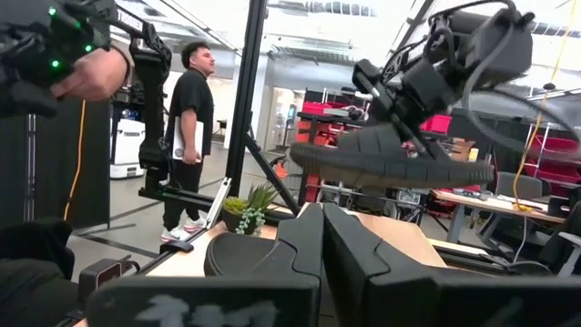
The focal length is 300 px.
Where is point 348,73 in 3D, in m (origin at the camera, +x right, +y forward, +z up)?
(0.958, 4.868, 1.494)

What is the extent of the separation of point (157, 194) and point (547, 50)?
15.911ft

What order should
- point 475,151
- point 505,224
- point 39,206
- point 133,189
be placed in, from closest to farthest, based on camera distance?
point 39,206
point 505,224
point 133,189
point 475,151

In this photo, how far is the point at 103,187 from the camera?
2259 mm

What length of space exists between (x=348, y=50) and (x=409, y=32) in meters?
1.57

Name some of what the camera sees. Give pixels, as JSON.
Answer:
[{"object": "slide", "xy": [391, 162]}]

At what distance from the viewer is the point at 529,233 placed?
227.9cm

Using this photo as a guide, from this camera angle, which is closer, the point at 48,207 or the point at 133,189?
the point at 48,207

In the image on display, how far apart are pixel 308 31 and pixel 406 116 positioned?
4.45 m

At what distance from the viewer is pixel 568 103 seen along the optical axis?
12.951 feet

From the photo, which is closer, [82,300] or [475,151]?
[82,300]

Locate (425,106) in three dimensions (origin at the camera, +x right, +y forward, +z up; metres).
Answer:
(0.168, 0.363, 0.071)

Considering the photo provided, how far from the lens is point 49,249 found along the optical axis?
0.81 m

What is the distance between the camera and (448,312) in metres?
0.04

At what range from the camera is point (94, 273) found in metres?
0.37

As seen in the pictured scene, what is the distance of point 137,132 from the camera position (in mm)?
3498

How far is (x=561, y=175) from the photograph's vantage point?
12.846 ft

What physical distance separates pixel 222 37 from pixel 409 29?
9.552ft
